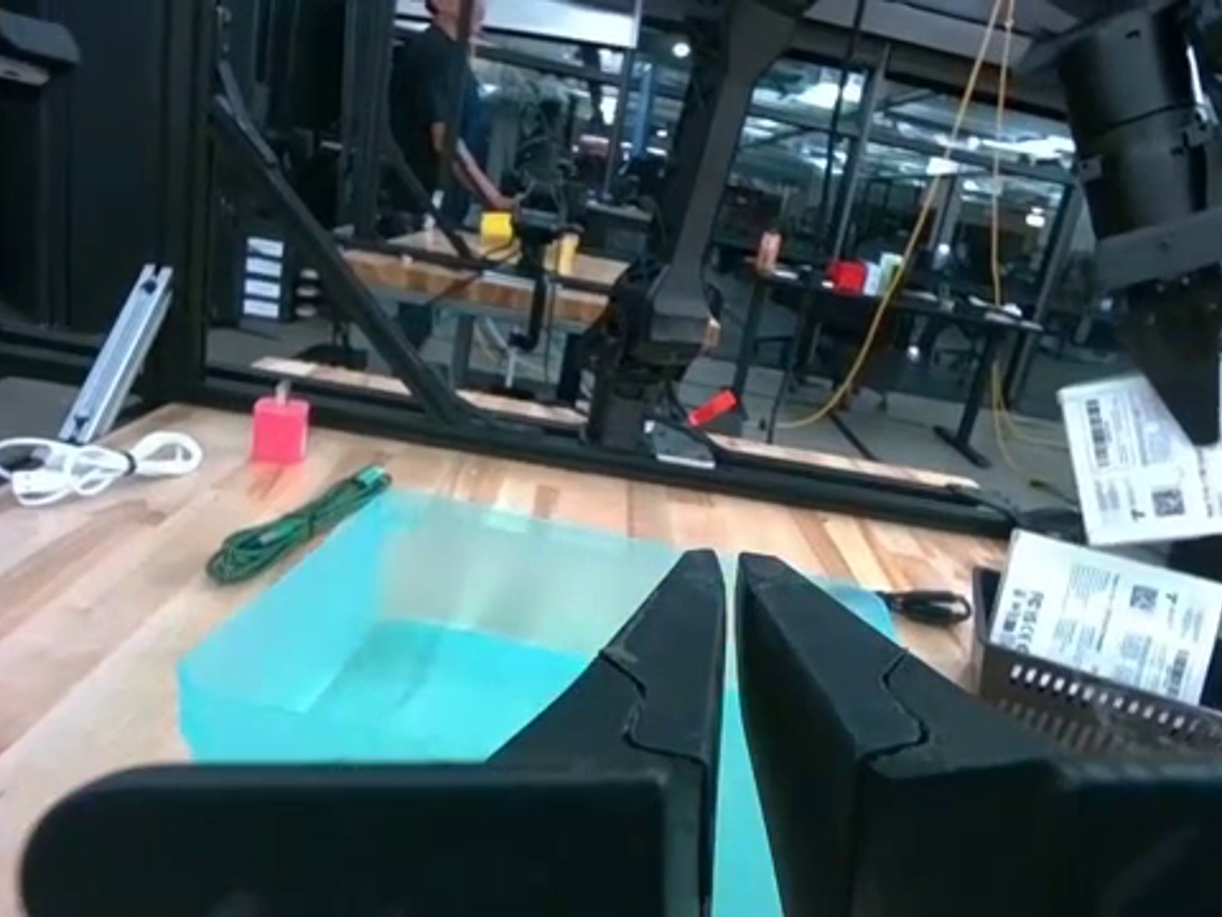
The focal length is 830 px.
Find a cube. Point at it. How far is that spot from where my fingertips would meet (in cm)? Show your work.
Where the fingertips would meet: at (746, 595), depth: about 10.9 cm
Cube: at (281, 426), depth: about 58.3 cm
Forward = object depth - fingertip depth = 58.3 - 10.9 = 47.4 cm
Right of the fingertips: about -28.1 cm
Down from the fingertips: about -3.7 cm
Distance = sqrt(forward^2 + right^2 + down^2) = sqrt(47.4^2 + (-28.1)^2 + (-3.7)^2) = 55.2 cm
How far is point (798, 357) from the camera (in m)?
4.192
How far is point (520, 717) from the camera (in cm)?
37.4
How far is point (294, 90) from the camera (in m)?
2.552
